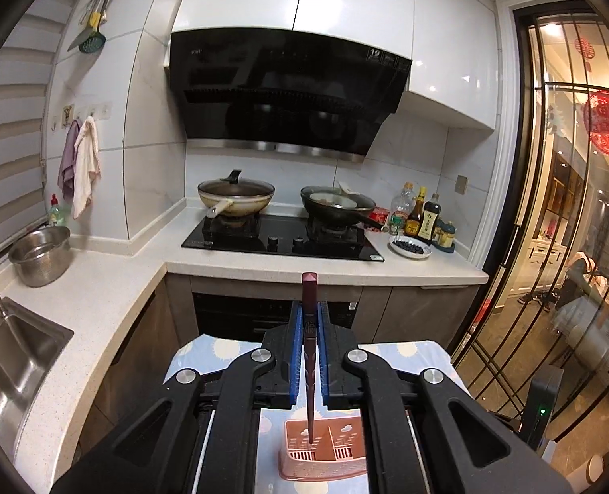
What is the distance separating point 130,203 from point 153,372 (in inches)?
21.73

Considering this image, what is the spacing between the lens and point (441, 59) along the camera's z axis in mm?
670

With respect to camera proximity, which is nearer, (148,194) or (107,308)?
(107,308)

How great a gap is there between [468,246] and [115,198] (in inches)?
59.54

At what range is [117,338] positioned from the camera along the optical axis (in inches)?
15.86

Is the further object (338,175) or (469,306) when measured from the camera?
(338,175)

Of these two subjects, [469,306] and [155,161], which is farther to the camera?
[469,306]

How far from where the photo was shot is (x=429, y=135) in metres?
1.199

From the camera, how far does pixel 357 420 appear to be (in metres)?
0.273

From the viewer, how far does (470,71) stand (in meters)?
0.691

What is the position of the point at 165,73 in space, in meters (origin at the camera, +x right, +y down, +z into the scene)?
(-0.538, -0.660, 0.651)

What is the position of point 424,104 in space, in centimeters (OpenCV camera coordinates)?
(52.8, -62.9, 85.2)

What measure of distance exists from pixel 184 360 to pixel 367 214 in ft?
2.663

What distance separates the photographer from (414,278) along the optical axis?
84.1 centimetres

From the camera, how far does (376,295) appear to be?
86.5 cm

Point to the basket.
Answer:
(323, 455)

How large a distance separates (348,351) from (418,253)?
1.005 m

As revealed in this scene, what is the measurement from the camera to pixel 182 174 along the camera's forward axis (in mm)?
1112
